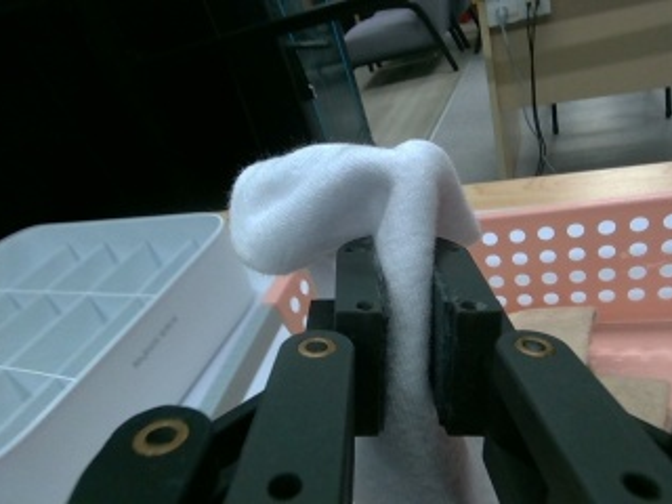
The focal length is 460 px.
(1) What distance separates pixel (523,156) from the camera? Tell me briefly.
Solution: Pixel (523,156) sits 1.76 meters from the camera.
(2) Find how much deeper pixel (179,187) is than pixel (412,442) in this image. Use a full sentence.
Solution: The offset in depth of pixel (179,187) relative to pixel (412,442) is 1.52 meters.
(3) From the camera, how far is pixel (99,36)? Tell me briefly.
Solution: The depth of pixel (99,36) is 1.33 meters.
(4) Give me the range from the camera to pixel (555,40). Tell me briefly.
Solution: Measured from the camera, pixel (555,40) is 1.26 meters away.
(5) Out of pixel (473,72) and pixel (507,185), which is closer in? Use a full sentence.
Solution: When pixel (473,72) and pixel (507,185) are compared by distance to the camera, the closer is pixel (507,185).
